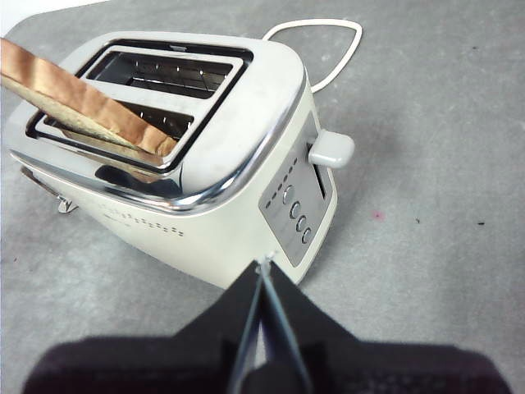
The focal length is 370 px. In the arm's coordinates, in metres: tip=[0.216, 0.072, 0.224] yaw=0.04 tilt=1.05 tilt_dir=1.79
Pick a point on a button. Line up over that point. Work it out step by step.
Button: pixel (296, 208)
Spot straight below the gripper: (341, 385)
Error right in the picture: about -0.008 m
Error up in the picture: about 0.097 m
Picture right, in the arm's axes = (cos(yaw), sin(yaw)) = (cos(0.04), sin(0.04)) = (0.999, 0.040)
Picture up, in the arm's axes = (-sin(yaw), cos(yaw)) = (-0.040, 0.999)
Move = error right * picture right + error up * picture up = -0.008 * (0.999, 0.040) + 0.097 * (-0.040, 0.999) = (-0.012, 0.097) m
New position = tip + move = (0.216, 0.072) + (-0.012, 0.097) = (0.204, 0.169) m
Length of the move = sqrt((-0.012)^2 + 0.097^2) = 0.098 m
Lined up before the move (within 0.02 m)? 0.098 >= 0.02, so no
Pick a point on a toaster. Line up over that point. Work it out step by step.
Toaster: pixel (243, 193)
Spot straight below the gripper: (341, 385)
Error right in the picture: about -0.028 m
Error up in the picture: about 0.072 m
Picture right, in the arm's axes = (cos(yaw), sin(yaw)) = (cos(0.04), sin(0.04)) = (0.999, 0.040)
Picture up, in the arm's axes = (-sin(yaw), cos(yaw)) = (-0.040, 0.999)
Move = error right * picture right + error up * picture up = -0.028 * (0.999, 0.040) + 0.072 * (-0.040, 0.999) = (-0.031, 0.071) m
New position = tip + move = (0.216, 0.072) + (-0.031, 0.071) = (0.185, 0.143) m
Length of the move = sqrt((-0.031)^2 + 0.071^2) = 0.077 m
Lined up before the move (within 0.02 m)? 0.077 >= 0.02, so no
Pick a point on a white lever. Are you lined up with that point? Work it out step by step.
White lever: pixel (332, 149)
Spot straight below the gripper: (341, 385)
Error right in the picture: about 0.025 m (measured parallel to the ground, though from here the point appears left of the landing spot)
Error up in the picture: about 0.121 m
Picture right, in the arm's axes = (cos(yaw), sin(yaw)) = (cos(0.04), sin(0.04)) = (0.999, 0.040)
Picture up, in the arm's axes = (-sin(yaw), cos(yaw)) = (-0.040, 0.999)
Move = error right * picture right + error up * picture up = 0.025 * (0.999, 0.040) + 0.121 * (-0.040, 0.999) = (0.020, 0.122) m
New position = tip + move = (0.216, 0.072) + (0.020, 0.122) = (0.236, 0.194) m
Length of the move = sqrt(0.020^2 + 0.122^2) = 0.124 m
Lined up (within 0.02 m)? 0.124 >= 0.02, so no
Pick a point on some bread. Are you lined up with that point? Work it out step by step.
Bread: pixel (70, 100)
Spot straight below the gripper: (341, 385)
Error right in the picture: about -0.106 m
Error up in the picture: about 0.101 m
Picture right, in the arm's axes = (cos(yaw), sin(yaw)) = (cos(0.04), sin(0.04)) = (0.999, 0.040)
Picture up, in the arm's axes = (-sin(yaw), cos(yaw)) = (-0.040, 0.999)
Move = error right * picture right + error up * picture up = -0.106 * (0.999, 0.040) + 0.101 * (-0.040, 0.999) = (-0.110, 0.097) m
New position = tip + move = (0.216, 0.072) + (-0.110, 0.097) = (0.106, 0.169) m
Length of the move = sqrt((-0.110)^2 + 0.097^2) = 0.147 m
Lined up (within 0.02 m)? 0.147 >= 0.02, so no
